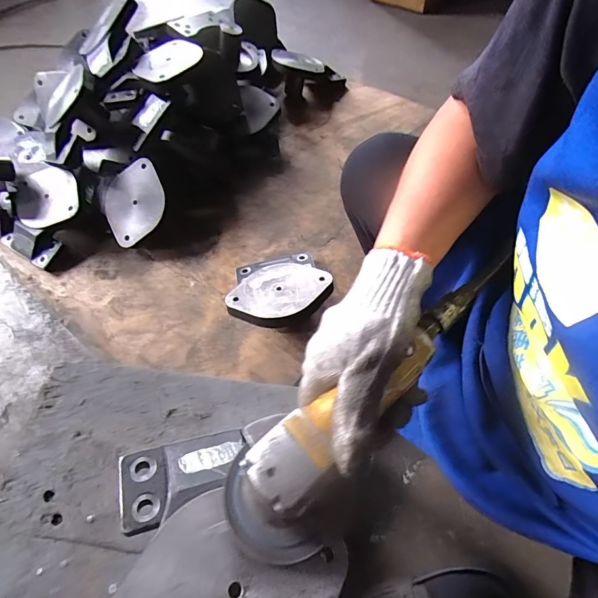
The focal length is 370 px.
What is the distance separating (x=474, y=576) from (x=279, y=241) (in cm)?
63.1

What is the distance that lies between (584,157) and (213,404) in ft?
1.241

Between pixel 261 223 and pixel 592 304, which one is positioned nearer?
pixel 592 304

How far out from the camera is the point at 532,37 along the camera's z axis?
23.4cm

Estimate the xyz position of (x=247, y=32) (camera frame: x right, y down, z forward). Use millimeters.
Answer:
(-142, -746, 1062)

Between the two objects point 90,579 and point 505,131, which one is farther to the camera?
point 90,579

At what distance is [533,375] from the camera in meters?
0.266

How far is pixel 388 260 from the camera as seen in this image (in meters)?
0.264

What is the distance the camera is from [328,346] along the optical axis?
258 mm

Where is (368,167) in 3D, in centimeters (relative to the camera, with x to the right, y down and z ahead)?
(8.0, -15.1, 42.8)

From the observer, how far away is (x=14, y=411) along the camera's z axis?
29.60 inches

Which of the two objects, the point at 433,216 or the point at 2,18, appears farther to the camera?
the point at 2,18

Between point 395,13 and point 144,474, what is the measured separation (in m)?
2.036

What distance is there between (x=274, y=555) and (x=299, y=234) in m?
0.603

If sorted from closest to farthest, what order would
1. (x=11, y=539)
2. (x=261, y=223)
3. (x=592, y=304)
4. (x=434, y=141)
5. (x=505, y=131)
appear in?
1. (x=592, y=304)
2. (x=505, y=131)
3. (x=434, y=141)
4. (x=11, y=539)
5. (x=261, y=223)

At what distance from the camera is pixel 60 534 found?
0.358m

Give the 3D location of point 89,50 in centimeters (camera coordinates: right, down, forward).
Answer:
(-42.9, -51.1, 78.7)

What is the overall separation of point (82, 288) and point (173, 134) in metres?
0.344

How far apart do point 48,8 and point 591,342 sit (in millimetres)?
2481

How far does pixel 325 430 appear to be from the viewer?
0.792 ft

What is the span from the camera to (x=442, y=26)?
154.2 cm

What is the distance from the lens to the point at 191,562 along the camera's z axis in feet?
0.869

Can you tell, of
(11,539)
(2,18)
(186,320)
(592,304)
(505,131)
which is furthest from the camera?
(2,18)
